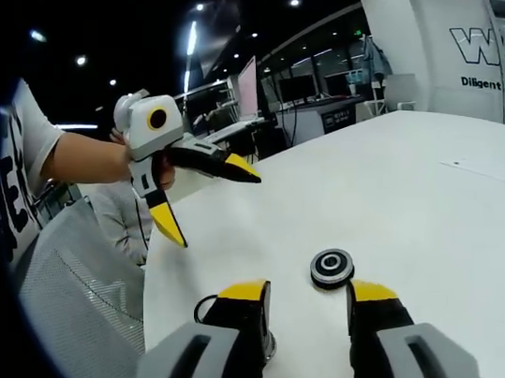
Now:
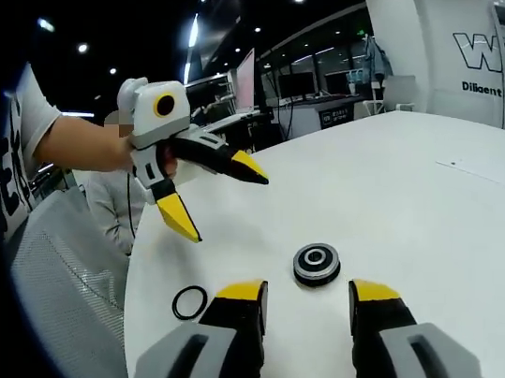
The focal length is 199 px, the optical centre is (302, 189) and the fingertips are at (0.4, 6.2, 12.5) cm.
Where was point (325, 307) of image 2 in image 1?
[339, 310]
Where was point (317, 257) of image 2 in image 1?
[332, 262]
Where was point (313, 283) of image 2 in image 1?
[329, 286]
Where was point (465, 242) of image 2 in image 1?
[468, 241]
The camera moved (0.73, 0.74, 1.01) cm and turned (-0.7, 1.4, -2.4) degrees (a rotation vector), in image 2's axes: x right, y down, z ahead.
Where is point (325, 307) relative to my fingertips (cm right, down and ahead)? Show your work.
Same point in image 1: (339, 310)
Lens distortion: too large to triangulate
Estimated depth ≈ 14.1 cm
Right of the camera ≈ 1.9 cm
Down from the camera ≈ 9.7 cm
Offset = (right, down, depth) - fingertips = (1.9, 9.7, 14.1) - (0.4, 6.2, 12.5) = (1.5, 3.5, 1.6) cm
Would closing now pinch that exact spot? no
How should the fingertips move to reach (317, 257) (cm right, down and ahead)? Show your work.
Same point in image 1: (332, 262)
Lens distortion: small
With the camera's turn undone = (332, 262) rotated by (0.7, -1.4, 2.4) degrees = (324, 260)
Parallax in x = 324 - 317 = 7 px, too small to triangulate
Estimated depth ≈ 17.1 cm
Right of the camera ≈ 1.3 cm
Down from the camera ≈ 6.2 cm
Offset = (right, down, depth) - fingertips = (1.3, 6.2, 17.1) - (0.4, 6.2, 12.5) = (0.9, 0.0, 4.6) cm
Would closing now pinch that exact spot? no
